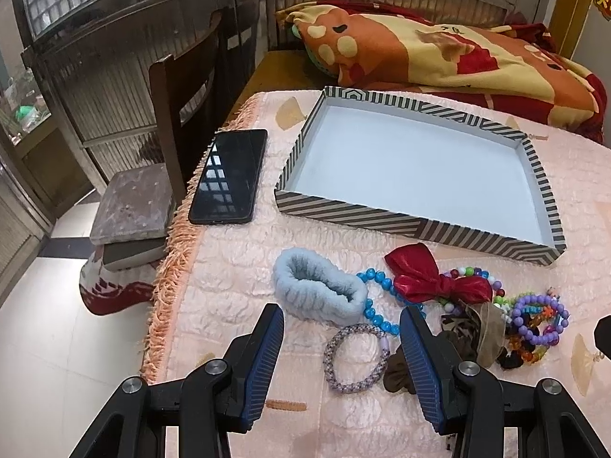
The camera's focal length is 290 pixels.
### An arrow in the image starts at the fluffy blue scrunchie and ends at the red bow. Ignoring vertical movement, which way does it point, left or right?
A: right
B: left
A: right

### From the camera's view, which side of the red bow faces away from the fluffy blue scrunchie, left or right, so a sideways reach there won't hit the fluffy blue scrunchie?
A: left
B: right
B: right

